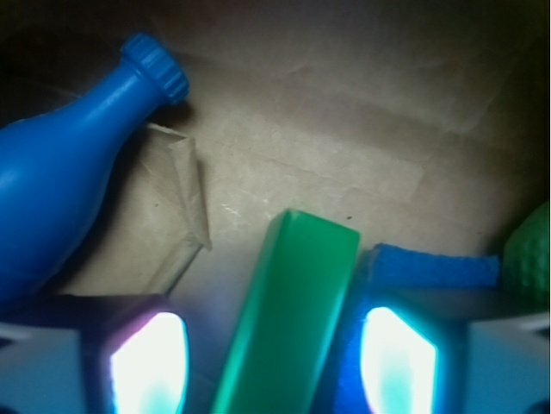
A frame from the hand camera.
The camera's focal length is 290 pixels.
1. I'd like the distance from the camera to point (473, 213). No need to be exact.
7 centimetres
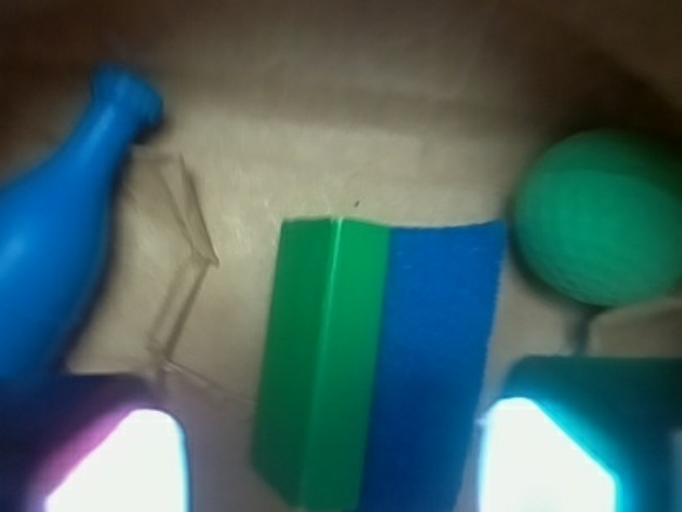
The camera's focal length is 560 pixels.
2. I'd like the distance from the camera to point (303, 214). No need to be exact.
15 centimetres
